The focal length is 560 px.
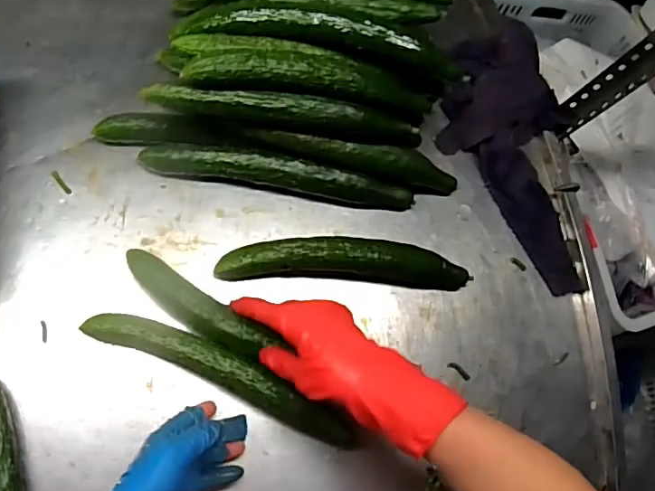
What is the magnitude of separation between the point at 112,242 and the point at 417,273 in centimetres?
30.2

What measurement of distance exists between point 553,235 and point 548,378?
0.533ft

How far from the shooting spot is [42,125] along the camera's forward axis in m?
0.534

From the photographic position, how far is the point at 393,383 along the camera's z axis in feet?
1.318

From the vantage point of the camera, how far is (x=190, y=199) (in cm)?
54.3

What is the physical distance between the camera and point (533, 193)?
63.4 cm

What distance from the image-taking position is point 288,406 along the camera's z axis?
470 mm

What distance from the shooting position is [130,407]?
467 millimetres

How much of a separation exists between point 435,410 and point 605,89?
450 mm

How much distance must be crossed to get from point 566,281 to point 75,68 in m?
0.617

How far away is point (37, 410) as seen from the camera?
444mm

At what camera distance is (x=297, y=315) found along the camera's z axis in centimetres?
45.1

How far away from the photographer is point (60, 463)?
1.433 ft

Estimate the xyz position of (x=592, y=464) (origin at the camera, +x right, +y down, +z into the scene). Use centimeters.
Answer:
(32.4, 23.3, 55.6)

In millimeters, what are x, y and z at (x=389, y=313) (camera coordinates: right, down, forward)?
(63, 66, 553)

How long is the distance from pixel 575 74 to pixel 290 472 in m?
0.806

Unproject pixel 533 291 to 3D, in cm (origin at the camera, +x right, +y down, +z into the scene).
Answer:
(24.0, 4.6, 60.6)

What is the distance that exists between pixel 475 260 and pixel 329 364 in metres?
0.256
